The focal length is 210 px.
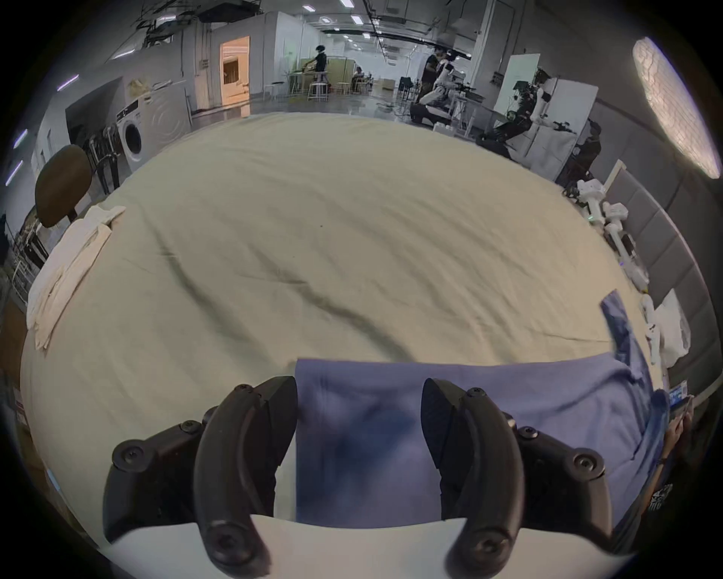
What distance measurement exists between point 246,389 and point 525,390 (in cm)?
18.9

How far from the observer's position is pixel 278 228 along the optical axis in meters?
0.189

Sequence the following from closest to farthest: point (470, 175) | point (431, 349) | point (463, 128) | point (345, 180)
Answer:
point (431, 349), point (345, 180), point (470, 175), point (463, 128)

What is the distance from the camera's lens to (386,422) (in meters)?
0.112

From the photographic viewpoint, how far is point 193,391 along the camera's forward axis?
9.9cm

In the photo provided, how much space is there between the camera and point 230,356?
0.118m

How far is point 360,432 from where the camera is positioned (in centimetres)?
11.0

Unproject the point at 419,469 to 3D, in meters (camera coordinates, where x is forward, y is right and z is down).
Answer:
(0.097, 0.035, 0.110)

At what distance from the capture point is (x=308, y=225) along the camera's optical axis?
19.6 cm

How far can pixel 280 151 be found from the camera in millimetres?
311

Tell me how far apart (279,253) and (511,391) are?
0.717 feet

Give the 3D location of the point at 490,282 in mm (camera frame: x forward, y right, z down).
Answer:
(185, 126, -8)

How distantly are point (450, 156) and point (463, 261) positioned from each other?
0.378 m

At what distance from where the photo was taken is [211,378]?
10.7 cm

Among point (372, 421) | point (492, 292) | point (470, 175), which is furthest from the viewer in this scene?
point (470, 175)

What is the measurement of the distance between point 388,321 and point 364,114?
4036mm

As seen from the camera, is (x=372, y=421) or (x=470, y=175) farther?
(x=470, y=175)

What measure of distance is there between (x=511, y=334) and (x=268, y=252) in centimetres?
22.2

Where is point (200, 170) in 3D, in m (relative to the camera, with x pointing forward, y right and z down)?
(0.262, -0.282, -0.208)

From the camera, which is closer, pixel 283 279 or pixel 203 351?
pixel 203 351

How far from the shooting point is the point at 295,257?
17.1 centimetres

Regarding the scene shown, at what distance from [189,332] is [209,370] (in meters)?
0.035

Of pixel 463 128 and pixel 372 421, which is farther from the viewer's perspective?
pixel 463 128
